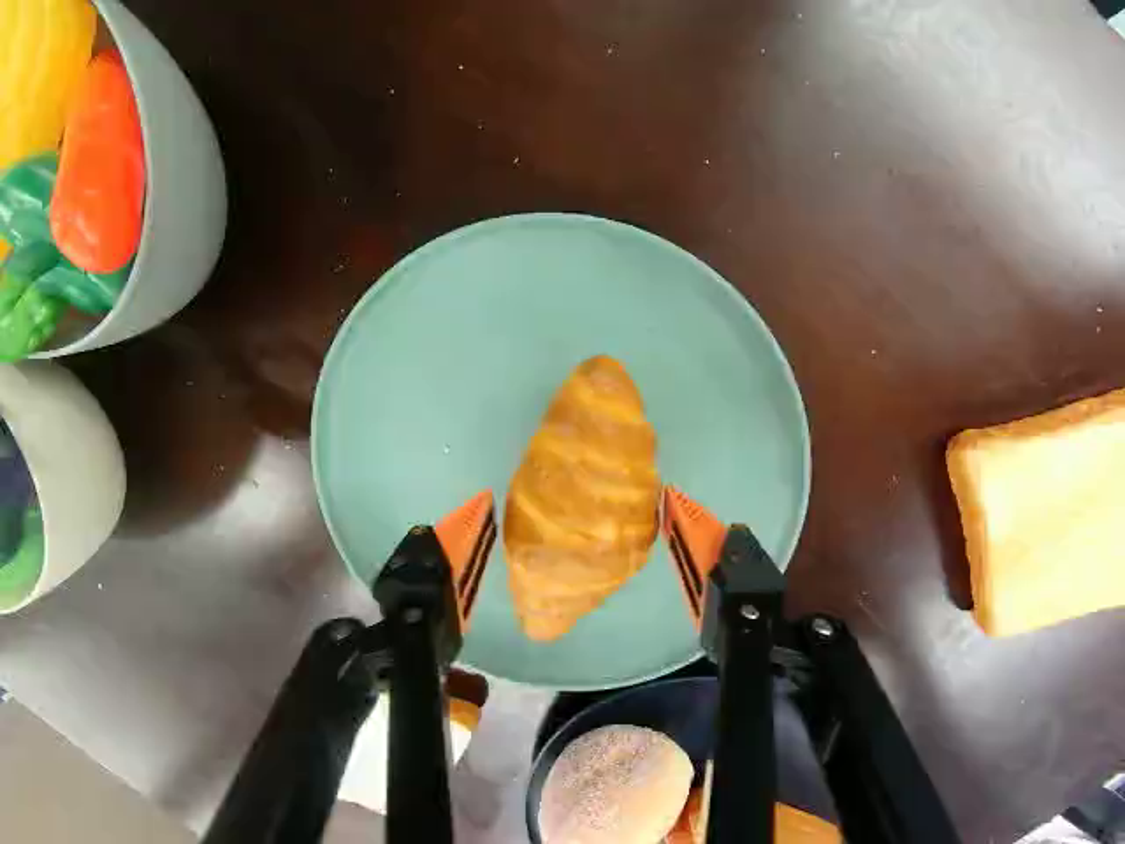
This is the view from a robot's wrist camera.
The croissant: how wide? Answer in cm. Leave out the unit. 6.1
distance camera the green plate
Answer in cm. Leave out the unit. 20.7
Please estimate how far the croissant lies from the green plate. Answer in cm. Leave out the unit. 11.1
